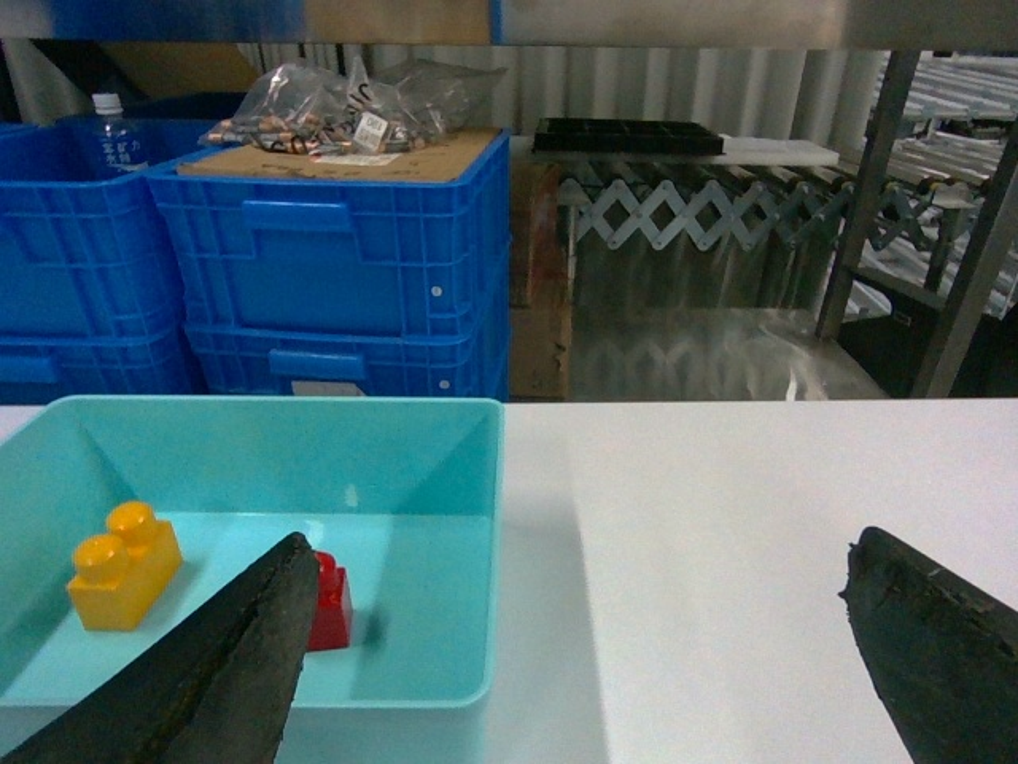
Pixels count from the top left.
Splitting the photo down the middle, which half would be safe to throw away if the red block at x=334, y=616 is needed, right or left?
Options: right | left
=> right
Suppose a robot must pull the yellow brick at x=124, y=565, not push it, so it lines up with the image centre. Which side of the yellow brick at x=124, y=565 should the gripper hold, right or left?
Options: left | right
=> right
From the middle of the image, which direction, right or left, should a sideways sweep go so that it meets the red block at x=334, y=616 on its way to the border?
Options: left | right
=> left
